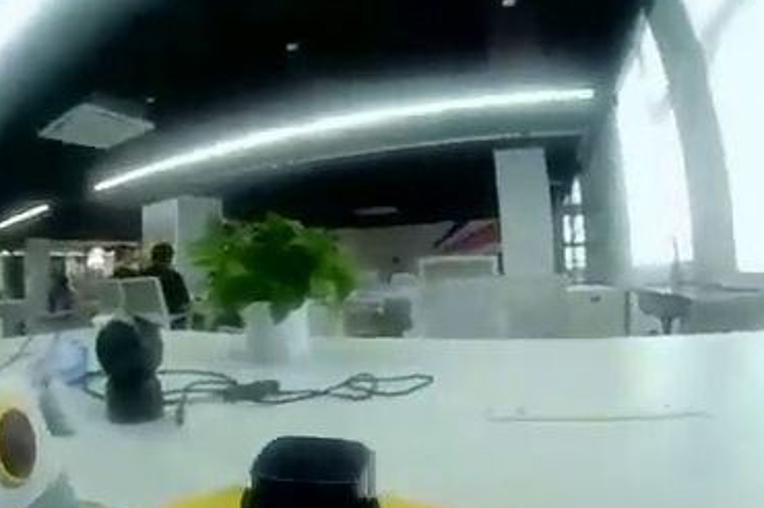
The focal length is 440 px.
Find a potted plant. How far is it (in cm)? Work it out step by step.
Position in the image: (265, 267)
Edge pixels: (227, 316), (322, 230)
Size in the image = √((322 - 227)² + (316 - 230)²) = 128 px
True size ≈ 26.7 cm
Depth = focal length · true size / size in the image = 440 · 26.7 / 128 = 91.8 cm
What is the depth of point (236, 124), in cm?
404.4
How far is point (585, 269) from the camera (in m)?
4.775
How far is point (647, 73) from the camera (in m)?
2.307
